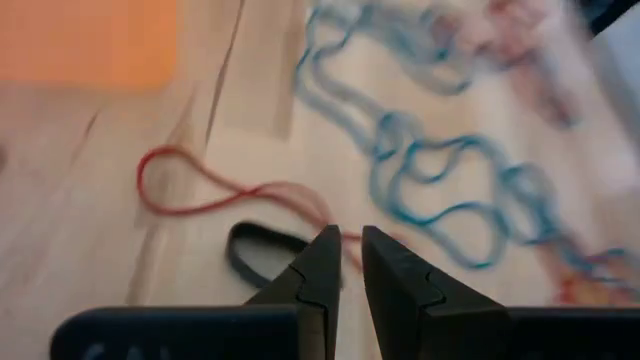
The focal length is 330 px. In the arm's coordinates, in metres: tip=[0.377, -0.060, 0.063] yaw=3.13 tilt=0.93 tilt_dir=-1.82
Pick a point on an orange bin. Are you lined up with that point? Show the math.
Orange bin: pixel (85, 43)
Spot straight below the gripper: (310, 281)
Error right in the picture ≈ -0.132 m
Error up in the picture ≈ 0.117 m
Picture right, in the arm's axes = (cos(yaw), sin(yaw)) = (cos(3.13), sin(3.13)) = (-1.000, 0.012)
Picture up, in the arm's axes = (-sin(yaw), cos(yaw)) = (-0.012, -1.000)
Move = error right * picture right + error up * picture up = -0.132 * (-1.000, 0.012) + 0.117 * (-0.012, -1.000) = (0.131, -0.119) m
New position = tip + move = (0.377, -0.060) + (0.131, -0.119) = (0.508, -0.179) m
Length of the move = sqrt(0.131^2 + (-0.119)^2) = 0.177 m
Lined up (within 0.02 m)? 0.177 >= 0.02, so no
